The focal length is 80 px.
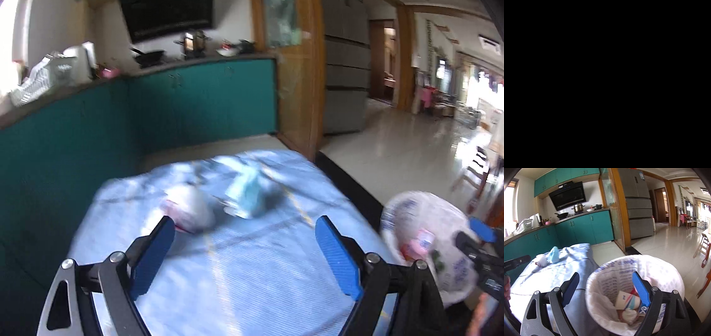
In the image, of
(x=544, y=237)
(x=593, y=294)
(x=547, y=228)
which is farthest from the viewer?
(x=547, y=228)

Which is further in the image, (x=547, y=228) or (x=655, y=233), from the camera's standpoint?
(x=655, y=233)

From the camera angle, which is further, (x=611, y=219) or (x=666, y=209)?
(x=666, y=209)

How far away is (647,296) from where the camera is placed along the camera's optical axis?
0.209 ft

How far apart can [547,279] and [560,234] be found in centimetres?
167.2

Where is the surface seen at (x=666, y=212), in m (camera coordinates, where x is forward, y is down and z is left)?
(3.483, -2.447, -3.748)

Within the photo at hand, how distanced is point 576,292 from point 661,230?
10.107 feet

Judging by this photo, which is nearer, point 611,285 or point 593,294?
point 593,294

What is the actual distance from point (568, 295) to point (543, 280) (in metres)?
0.264

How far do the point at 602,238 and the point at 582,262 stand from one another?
1565 mm

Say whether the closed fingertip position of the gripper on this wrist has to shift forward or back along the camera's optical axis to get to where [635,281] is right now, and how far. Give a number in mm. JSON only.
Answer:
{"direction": "back", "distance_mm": 27}

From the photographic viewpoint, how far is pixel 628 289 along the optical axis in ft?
1.066

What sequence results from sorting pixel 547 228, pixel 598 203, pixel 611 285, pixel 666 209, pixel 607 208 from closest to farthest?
pixel 611 285 → pixel 547 228 → pixel 607 208 → pixel 598 203 → pixel 666 209

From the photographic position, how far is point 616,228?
1531 millimetres

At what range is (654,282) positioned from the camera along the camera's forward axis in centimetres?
27.2

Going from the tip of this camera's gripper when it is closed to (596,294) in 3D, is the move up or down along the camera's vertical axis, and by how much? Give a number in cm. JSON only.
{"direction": "down", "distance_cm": 8.2}

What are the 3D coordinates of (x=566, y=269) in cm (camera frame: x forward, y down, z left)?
(28.0, 7.0, 15.6)

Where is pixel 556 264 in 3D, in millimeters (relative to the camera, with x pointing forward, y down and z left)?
(325, 62, 239)

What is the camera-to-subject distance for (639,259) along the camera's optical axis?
0.989 feet

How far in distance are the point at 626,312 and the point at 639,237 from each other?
182.0 centimetres

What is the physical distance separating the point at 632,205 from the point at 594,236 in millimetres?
1119

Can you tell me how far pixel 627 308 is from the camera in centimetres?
22.3

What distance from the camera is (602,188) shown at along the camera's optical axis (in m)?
1.625

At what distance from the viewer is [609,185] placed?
110.1 centimetres

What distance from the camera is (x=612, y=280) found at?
0.299 m

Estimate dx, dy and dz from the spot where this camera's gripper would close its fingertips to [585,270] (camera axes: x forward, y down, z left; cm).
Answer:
(13.6, 2.8, 7.5)

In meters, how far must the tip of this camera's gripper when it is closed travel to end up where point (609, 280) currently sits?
0.181
